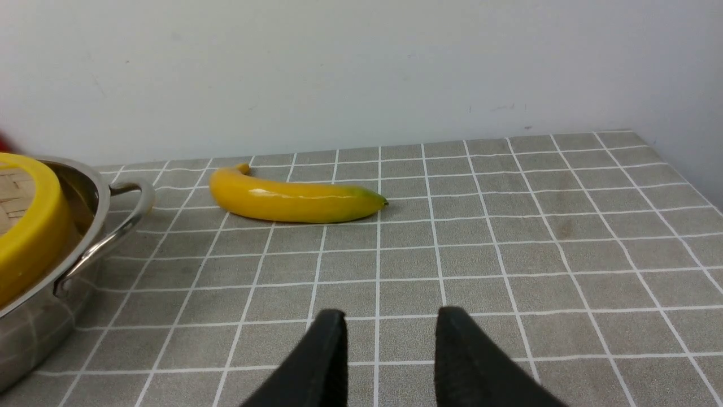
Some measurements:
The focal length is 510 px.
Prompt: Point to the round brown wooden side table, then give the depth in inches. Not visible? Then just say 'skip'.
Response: skip

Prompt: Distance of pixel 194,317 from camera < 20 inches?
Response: yes

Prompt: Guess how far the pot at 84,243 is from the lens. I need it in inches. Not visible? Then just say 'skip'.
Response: 12.7 inches

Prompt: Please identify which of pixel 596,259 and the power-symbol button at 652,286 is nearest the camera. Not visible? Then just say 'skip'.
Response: skip

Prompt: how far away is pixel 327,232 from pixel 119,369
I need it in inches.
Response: 7.5 inches

